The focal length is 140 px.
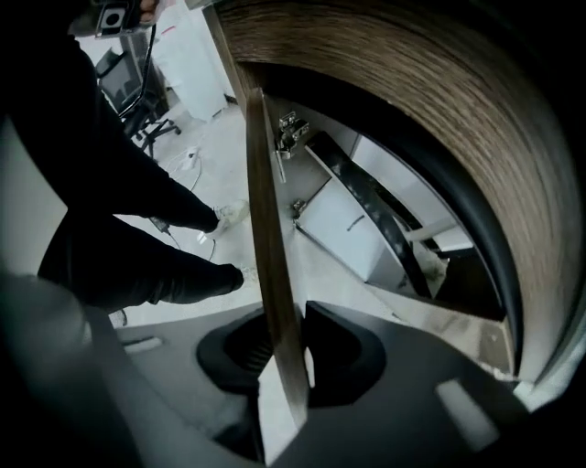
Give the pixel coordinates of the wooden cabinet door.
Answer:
(271, 275)

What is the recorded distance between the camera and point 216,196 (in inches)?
30.24

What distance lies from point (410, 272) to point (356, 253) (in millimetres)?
197

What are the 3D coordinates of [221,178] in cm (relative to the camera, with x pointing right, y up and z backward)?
(-47.5, 35.3, -79.1)

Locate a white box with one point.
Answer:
[352,229]

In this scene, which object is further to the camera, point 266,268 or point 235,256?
point 235,256

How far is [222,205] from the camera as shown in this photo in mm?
756

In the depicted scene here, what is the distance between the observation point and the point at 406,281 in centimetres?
43.7

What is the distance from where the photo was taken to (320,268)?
2.244 feet

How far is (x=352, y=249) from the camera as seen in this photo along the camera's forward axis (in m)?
0.487

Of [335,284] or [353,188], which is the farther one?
[335,284]

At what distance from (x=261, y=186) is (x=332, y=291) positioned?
0.704 meters

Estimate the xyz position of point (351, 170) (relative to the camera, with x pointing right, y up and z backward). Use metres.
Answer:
(0.114, 0.128, -0.255)

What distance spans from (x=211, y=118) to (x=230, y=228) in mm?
1117

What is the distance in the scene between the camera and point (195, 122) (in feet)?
3.079

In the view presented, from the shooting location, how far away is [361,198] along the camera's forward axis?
266 mm

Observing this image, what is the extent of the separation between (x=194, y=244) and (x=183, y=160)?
0.717 metres

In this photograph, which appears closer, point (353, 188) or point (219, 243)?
point (353, 188)

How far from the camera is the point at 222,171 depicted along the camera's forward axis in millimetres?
802
